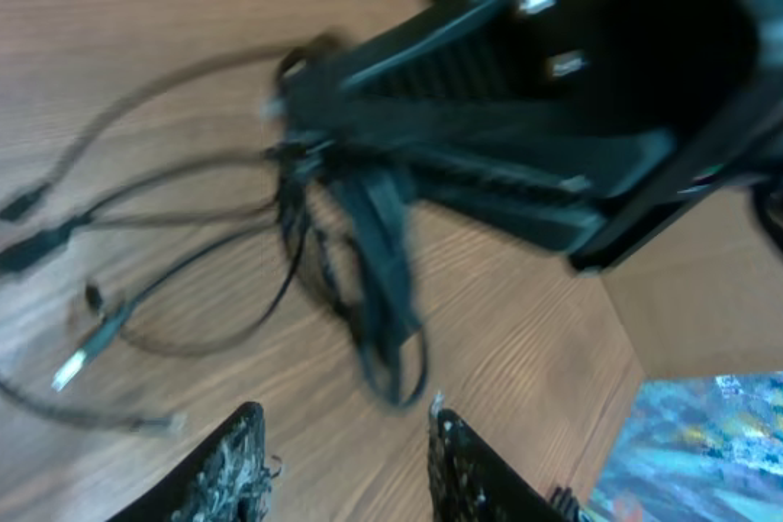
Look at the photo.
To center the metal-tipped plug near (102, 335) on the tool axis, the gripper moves 0.185 m left and 0.129 m down.
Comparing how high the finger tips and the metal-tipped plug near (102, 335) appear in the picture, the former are lower.
